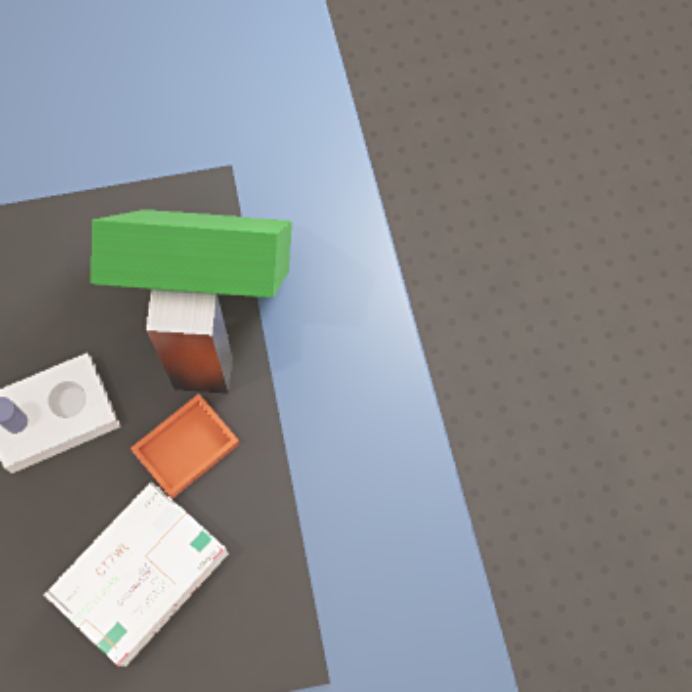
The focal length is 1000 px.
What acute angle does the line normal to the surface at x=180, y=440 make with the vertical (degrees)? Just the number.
0
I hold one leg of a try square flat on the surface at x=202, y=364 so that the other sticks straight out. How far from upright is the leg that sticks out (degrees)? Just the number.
90
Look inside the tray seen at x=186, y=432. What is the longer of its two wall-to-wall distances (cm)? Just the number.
6
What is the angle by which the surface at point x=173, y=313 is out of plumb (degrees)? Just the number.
90
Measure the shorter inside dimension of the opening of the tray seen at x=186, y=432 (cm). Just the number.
4
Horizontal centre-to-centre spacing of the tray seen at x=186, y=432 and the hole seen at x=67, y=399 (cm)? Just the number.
10
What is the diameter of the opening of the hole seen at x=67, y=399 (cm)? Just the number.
3
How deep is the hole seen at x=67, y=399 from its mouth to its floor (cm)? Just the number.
2
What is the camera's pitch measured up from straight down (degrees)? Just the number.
19
